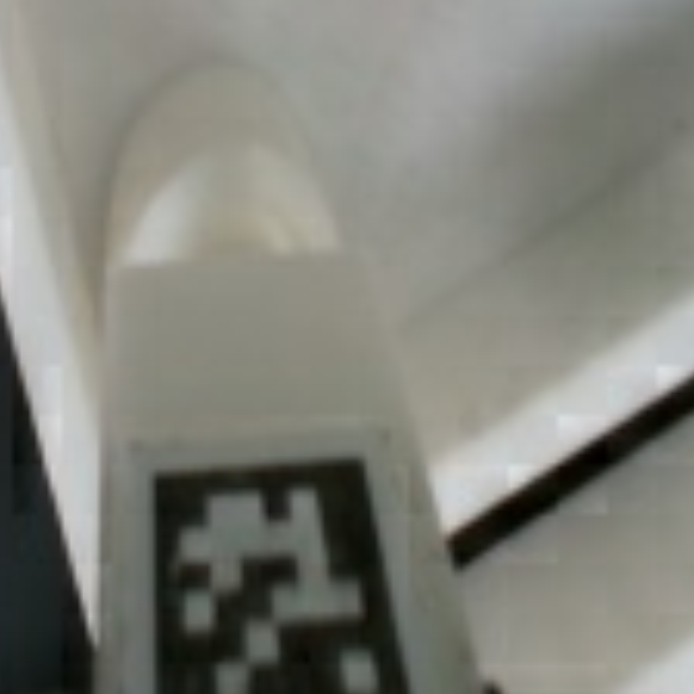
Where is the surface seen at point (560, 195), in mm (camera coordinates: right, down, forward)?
(34, -14, 165)

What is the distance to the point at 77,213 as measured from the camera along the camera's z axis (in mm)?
145

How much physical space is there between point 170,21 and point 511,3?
5.3 cm

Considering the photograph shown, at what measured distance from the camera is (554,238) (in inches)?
6.54

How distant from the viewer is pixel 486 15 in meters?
0.155

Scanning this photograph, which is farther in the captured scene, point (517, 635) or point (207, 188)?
point (517, 635)

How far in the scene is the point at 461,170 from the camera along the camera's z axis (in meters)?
0.159

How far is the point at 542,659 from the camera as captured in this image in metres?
0.161

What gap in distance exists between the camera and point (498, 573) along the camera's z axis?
0.170 metres

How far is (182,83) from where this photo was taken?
0.144 meters

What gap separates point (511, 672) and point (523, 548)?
0.046 ft

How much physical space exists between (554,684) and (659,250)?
0.042 m

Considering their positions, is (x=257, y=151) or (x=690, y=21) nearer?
(x=257, y=151)

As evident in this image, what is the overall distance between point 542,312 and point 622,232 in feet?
0.054

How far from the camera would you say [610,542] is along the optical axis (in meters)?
0.168

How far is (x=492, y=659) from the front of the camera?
0.163m

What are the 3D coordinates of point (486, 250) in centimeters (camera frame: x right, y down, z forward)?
(2.2, -0.9, 16.3)

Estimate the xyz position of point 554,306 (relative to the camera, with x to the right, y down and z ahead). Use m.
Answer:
(0.033, -0.004, 0.161)

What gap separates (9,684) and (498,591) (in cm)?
8.2

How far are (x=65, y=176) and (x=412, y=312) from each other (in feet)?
0.188
